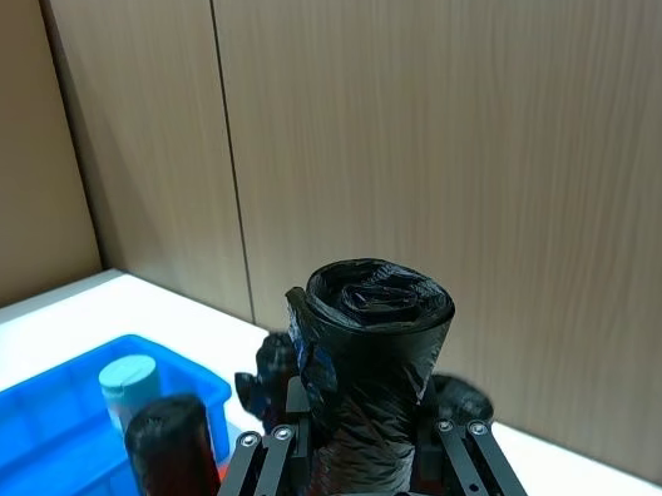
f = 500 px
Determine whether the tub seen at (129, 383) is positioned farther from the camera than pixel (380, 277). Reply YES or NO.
YES

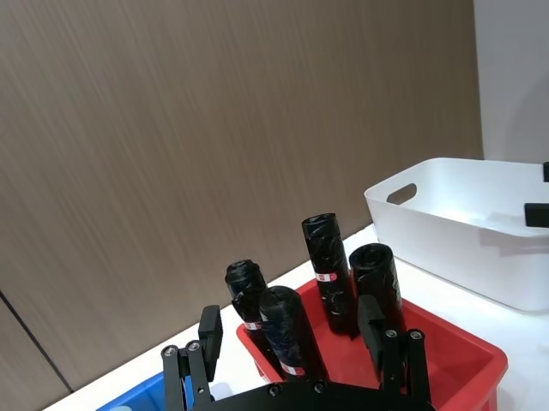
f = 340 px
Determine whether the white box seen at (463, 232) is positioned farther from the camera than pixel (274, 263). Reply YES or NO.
NO

